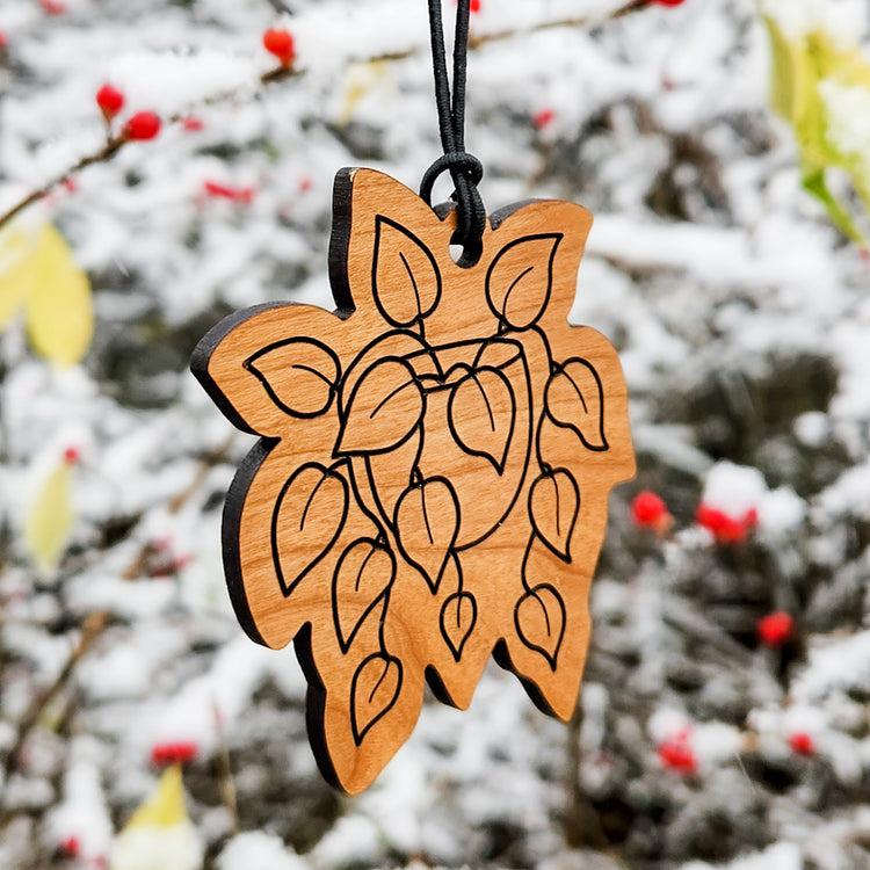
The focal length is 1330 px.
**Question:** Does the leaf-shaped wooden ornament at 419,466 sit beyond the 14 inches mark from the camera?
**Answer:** no

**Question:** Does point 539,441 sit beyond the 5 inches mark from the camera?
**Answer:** yes

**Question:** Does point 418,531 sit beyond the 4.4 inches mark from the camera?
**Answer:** yes

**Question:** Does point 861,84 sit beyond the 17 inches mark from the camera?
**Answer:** no

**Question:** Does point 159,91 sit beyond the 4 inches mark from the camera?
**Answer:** yes

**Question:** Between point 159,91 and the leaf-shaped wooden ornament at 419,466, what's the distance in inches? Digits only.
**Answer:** 3.6

